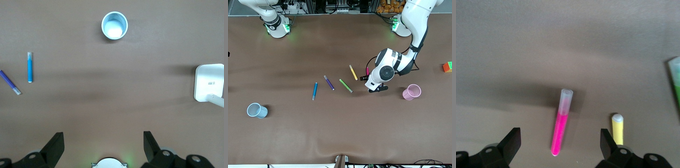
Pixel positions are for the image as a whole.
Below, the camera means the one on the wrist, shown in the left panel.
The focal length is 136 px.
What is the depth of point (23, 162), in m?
0.098
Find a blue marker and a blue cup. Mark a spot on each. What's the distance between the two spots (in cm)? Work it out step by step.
Blue marker: at (30, 67), depth: about 57.6 cm
Blue cup: at (114, 25), depth: about 54.5 cm
Gap across the image: about 39.6 cm
Depth gap = 57.6 - 54.5 = 3.1 cm
Total distance = sqrt(gap across the image^2 + depth gap^2) = sqrt(39.6^2 + 3.1^2) = 39.7 cm
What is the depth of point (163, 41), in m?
0.562
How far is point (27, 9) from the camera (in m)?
0.531
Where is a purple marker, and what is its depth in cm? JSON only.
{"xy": [10, 81], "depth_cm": 59.6}
